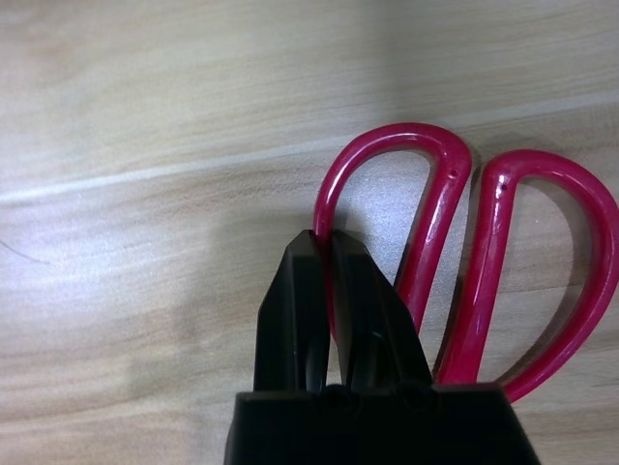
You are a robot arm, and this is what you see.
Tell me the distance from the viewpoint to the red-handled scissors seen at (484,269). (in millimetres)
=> 125 mm
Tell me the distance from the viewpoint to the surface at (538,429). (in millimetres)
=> 150 mm
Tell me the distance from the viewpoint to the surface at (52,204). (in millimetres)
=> 161 mm
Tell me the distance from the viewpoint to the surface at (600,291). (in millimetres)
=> 122 mm
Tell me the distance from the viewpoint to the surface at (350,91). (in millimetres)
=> 145 mm
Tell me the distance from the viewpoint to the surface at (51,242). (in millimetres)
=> 163 mm
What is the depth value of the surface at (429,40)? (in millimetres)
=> 141 mm
